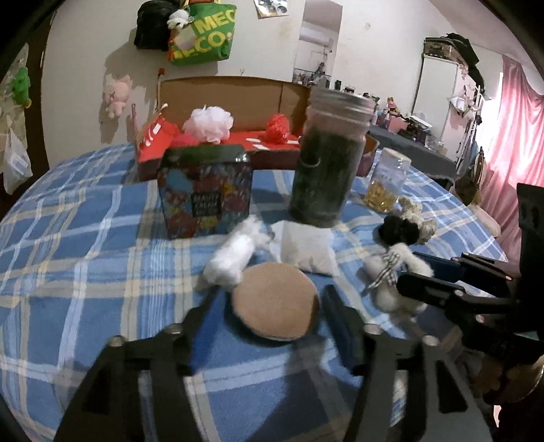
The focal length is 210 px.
Depth difference? the red cardboard box at pixel (x=237, y=136) vs. the round tan powder puff at pixel (x=275, y=300). Approx. 30.6 cm
Find out if the white pouch at pixel (x=306, y=249) is farther than 7 cm from the camera Yep
Guess how far the patterned box at pixel (x=205, y=190) is from the lens. Approx. 14.2 cm
How much is the distance from the red cardboard box at pixel (x=237, y=136) to the white cotton wad at pixel (x=234, y=251)? Approx. 37.6 cm
From this vantage point, how far off is the white cotton wad at pixel (x=234, y=251)? Approx. 12.3 cm
